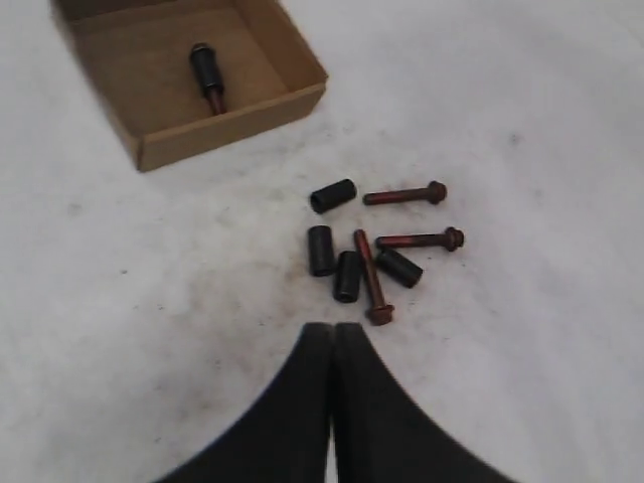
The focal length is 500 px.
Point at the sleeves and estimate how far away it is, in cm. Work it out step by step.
Location: (320, 251)
Opposite edges: (320, 225), (322, 275)
Apparent span = √((322 - 320)² + (275 - 225)²) = 50 px
Actual span ≈ 3.6 cm
Distance = focal length · actual span / apparent span = 500 · 3.6 / 50 = 36.0 cm
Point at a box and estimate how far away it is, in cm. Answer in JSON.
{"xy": [232, 121], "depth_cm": 35.3}
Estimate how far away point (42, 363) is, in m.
0.273
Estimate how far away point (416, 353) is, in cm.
35.4
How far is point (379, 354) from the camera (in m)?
0.344
